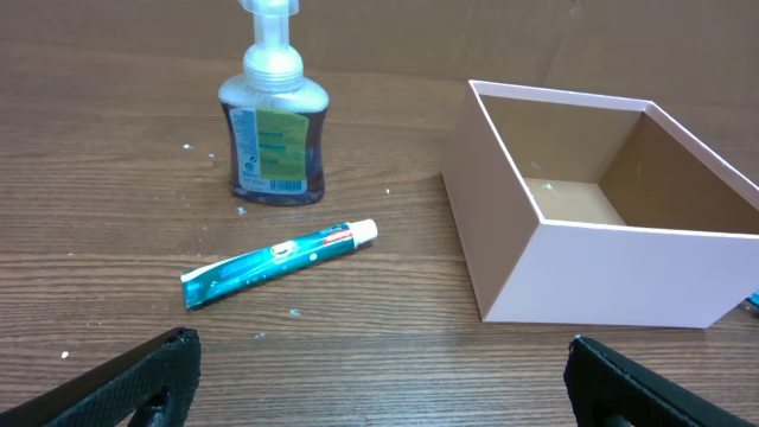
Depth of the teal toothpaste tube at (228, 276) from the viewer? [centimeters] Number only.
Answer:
26.6
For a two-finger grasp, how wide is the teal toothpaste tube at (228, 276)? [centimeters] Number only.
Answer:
2.1
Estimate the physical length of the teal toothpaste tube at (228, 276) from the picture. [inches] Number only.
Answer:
5.7
